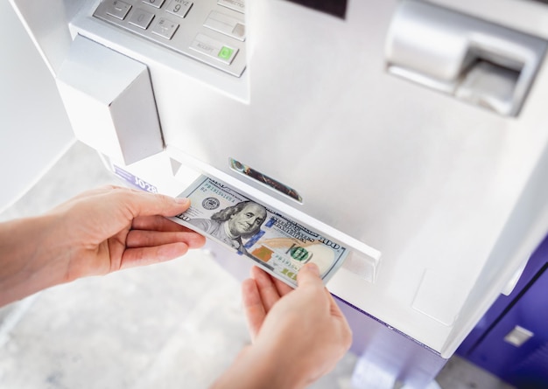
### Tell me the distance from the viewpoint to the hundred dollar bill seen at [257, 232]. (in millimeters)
Around 751 mm.

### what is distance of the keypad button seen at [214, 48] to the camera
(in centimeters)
Around 69.7 cm.

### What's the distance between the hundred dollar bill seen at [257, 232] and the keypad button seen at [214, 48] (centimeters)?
Around 17.5 cm.

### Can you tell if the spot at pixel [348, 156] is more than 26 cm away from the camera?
Yes.

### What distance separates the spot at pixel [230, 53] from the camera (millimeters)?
Around 691 mm.

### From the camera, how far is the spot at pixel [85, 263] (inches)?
Around 30.6 in.

